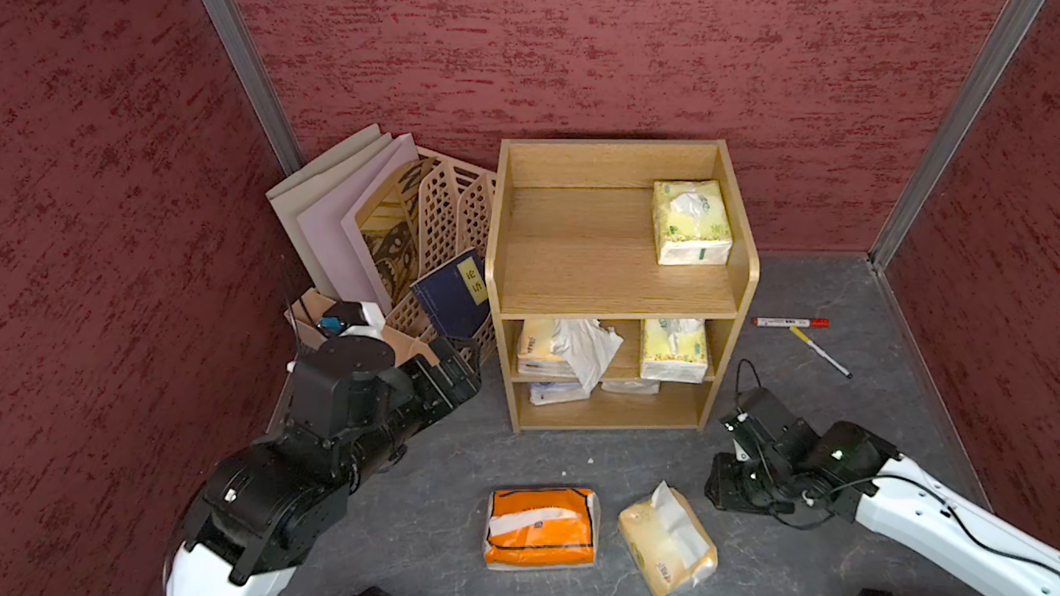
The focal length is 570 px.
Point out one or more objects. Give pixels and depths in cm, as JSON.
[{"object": "cream tissue pack", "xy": [667, 545], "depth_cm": 79.7}, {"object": "lower left tissue pack", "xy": [584, 350], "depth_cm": 80.6}, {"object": "orange tissue pack", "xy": [524, 529], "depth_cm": 78.9}, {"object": "green yellow tissue pack", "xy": [693, 225], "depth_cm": 74.8}, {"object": "beige plastic file organizer", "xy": [450, 276], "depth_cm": 96.4}, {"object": "wooden two-tier shelf", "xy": [622, 273], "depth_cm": 76.6}]
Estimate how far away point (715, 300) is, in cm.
73.9
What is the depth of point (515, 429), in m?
0.964
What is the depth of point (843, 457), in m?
0.538
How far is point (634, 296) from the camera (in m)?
0.739
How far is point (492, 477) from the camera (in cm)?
91.5
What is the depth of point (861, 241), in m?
1.250
